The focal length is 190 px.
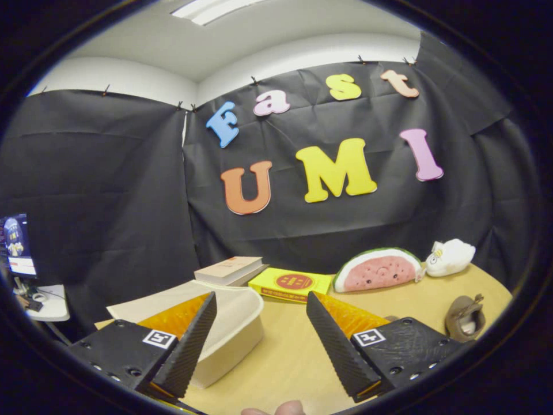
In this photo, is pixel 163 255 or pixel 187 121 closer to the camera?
pixel 163 255

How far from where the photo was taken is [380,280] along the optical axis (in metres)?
0.477

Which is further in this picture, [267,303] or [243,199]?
[243,199]

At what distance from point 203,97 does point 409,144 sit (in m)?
1.856

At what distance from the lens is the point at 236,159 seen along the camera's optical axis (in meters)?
1.090

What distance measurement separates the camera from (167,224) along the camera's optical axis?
1012mm

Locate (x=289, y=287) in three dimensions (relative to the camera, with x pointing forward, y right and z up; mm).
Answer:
(535, 44, -290)

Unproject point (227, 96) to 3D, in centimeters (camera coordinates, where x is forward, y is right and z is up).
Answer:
(115.5, -36.7, 99.3)

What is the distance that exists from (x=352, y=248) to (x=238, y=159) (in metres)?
0.859

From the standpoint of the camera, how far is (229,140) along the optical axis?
111.3 centimetres

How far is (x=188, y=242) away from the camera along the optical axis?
43.10 inches

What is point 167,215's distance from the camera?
102.3cm

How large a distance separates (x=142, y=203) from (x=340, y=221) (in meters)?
1.113

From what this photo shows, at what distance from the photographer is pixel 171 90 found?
1336mm

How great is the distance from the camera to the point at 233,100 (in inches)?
44.38

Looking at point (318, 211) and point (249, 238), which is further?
point (249, 238)

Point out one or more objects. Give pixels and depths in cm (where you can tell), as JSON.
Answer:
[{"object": "light wooden table", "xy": [290, 358]}, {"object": "watermelon-slice plush toy", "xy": [378, 270], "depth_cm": 48.8}, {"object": "cream plastic storage box", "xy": [233, 328]}, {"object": "flat yellow box", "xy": [290, 283], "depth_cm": 56.5}, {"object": "brown shoe", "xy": [464, 316]}]

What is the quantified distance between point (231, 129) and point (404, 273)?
1275 millimetres
